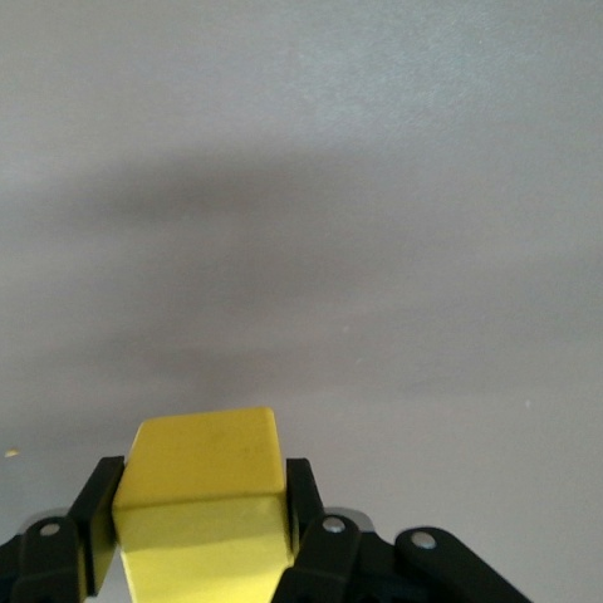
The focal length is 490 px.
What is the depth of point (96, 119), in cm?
23.9
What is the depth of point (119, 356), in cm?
28.3
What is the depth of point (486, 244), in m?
0.24
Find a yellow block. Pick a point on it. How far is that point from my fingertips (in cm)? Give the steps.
Where the fingertips would meet: pixel (204, 480), depth: about 16.4 cm
Yellow block: pixel (201, 495), depth: about 13.7 cm
Forward = object depth - fingertip depth = 13.7 - 16.4 = -2.7 cm
Right of the fingertips: about 0.1 cm
Down from the fingertips: about -0.5 cm
Distance = sqrt(forward^2 + right^2 + down^2) = sqrt((-2.7)^2 + 0.1^2 + (-0.5)^2) = 2.7 cm
